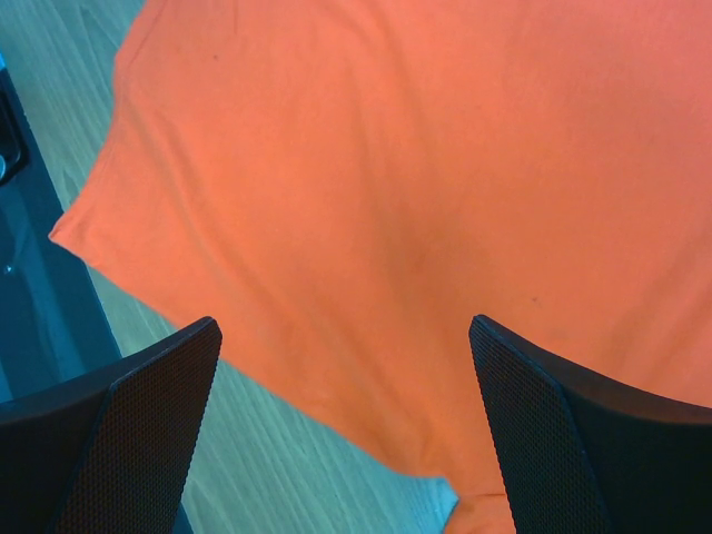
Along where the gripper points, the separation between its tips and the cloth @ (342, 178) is 6.3 in.
